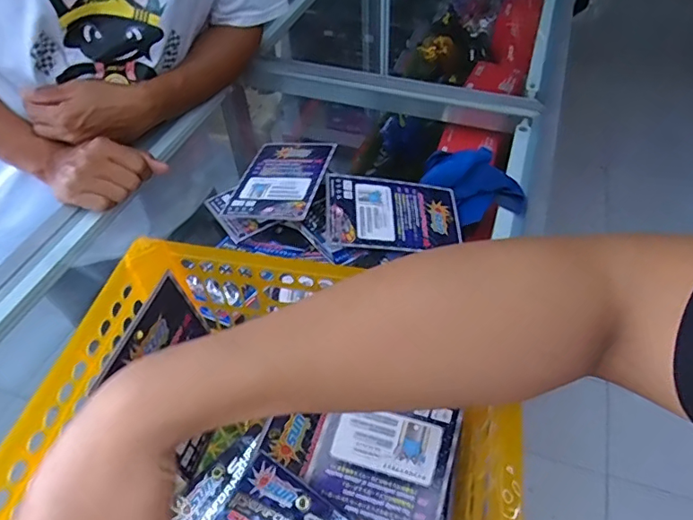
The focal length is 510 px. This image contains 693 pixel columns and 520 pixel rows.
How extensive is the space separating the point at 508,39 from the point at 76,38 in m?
0.796

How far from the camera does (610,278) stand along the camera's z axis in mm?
239

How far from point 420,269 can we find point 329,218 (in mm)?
339

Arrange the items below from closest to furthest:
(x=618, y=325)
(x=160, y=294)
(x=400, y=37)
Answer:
(x=618, y=325)
(x=160, y=294)
(x=400, y=37)

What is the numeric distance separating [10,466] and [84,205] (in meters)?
0.441

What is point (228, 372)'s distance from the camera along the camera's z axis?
0.244 meters

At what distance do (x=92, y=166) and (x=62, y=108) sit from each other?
0.294 feet

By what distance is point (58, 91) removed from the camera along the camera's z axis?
669 millimetres

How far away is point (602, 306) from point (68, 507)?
0.869 feet

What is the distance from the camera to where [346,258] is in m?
0.588

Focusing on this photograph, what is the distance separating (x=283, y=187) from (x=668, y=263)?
45.0 centimetres

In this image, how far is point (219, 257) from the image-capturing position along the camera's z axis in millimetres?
374

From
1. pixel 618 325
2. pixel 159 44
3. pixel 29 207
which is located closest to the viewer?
pixel 618 325

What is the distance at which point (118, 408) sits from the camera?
238mm

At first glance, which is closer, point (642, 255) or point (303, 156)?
point (642, 255)

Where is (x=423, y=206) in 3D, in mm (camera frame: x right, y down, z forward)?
(94, -65, 617)

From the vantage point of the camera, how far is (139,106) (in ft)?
2.286

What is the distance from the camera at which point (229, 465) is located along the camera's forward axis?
44.6cm

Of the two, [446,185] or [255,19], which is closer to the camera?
[446,185]

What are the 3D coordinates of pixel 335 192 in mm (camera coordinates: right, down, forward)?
(-12, -80, 604)

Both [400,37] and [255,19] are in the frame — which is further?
[400,37]

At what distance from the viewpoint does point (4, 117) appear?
0.704 metres

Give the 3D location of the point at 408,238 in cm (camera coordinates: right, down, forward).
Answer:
(7.1, -2.4, 58.5)
